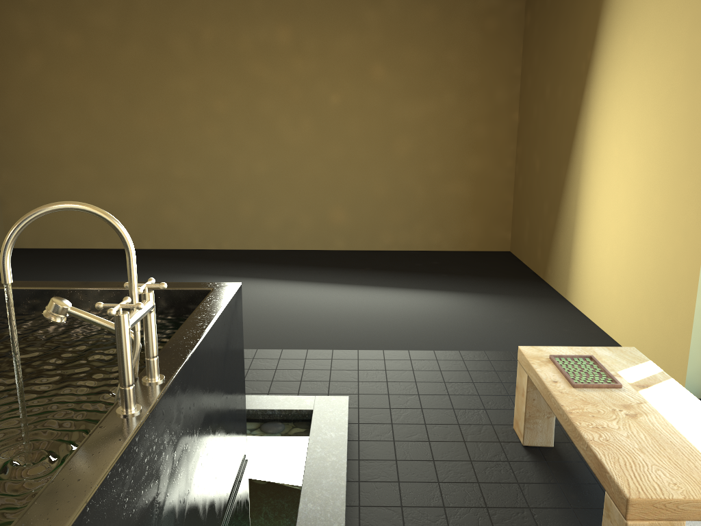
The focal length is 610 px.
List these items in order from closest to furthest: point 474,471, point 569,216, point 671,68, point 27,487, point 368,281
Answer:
point 27,487, point 474,471, point 671,68, point 569,216, point 368,281

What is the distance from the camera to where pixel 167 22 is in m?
6.11

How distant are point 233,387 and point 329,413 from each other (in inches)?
25.3

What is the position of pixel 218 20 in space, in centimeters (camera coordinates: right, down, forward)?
(-133, -235, 610)

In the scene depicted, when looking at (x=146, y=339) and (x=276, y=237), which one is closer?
(x=146, y=339)

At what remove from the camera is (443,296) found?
4869mm

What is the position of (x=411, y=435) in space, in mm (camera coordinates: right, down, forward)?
(275, 813, 2720)

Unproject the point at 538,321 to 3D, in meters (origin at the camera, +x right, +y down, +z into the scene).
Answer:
(1.32, 0.48, 4.28)

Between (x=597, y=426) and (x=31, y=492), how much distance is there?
5.40 feet

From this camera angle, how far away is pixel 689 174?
3054mm

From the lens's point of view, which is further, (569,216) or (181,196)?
(181,196)

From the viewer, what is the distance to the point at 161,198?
649 cm

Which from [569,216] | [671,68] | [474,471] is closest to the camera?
[474,471]

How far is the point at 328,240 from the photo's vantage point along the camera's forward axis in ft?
21.6

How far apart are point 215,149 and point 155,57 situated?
1.09 meters

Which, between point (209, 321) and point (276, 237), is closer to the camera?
point (209, 321)

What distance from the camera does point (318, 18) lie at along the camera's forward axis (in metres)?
6.09

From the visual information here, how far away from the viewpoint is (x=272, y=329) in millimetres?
4083

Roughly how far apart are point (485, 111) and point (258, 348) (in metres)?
3.80

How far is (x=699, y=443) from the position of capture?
189 cm

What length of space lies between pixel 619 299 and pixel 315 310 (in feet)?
6.80

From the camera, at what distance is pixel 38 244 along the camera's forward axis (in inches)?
261

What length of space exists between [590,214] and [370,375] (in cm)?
211
